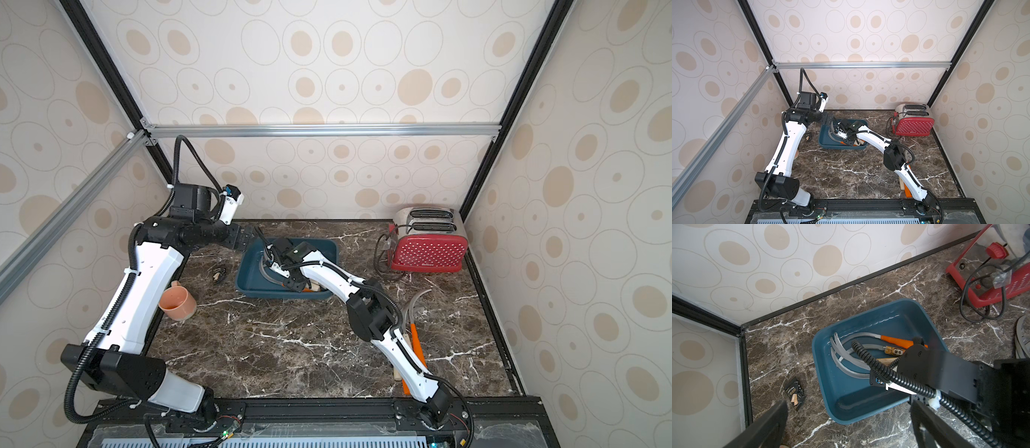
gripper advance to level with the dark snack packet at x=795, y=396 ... 19.6 cm
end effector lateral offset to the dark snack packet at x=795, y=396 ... left 16.2 cm
